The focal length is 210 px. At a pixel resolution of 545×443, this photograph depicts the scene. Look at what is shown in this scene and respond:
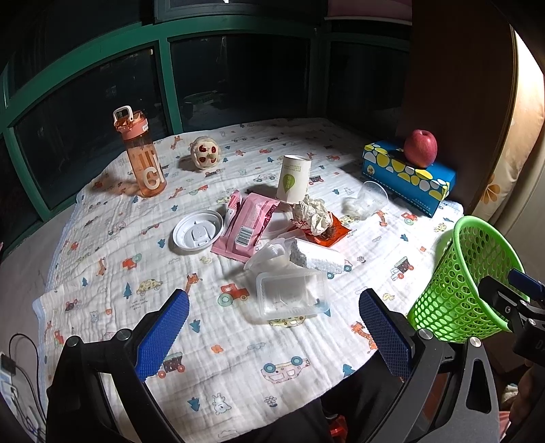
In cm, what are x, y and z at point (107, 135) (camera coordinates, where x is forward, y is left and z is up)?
(47.8, 54.5, 31.8)

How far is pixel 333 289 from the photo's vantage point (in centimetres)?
28.4

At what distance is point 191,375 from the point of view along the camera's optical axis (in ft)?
0.660

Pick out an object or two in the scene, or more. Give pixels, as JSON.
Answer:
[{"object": "clear tray", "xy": [293, 297]}]

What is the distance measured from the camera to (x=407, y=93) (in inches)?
15.57

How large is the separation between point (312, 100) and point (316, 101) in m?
0.022

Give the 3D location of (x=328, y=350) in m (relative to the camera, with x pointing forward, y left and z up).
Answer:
(0.220, -0.069, -0.145)

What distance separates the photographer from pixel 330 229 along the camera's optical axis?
334 millimetres

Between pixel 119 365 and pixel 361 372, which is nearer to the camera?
pixel 119 365

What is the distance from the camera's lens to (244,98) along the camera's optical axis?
666mm

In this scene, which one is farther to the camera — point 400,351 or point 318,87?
point 318,87

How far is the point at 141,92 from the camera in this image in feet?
1.494

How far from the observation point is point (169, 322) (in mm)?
86

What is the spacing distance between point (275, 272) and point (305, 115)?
82.7 cm

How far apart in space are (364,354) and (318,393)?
0.245 ft

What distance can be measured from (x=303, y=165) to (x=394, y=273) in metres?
0.244

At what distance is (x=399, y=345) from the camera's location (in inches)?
2.48

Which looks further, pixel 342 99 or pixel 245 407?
pixel 342 99
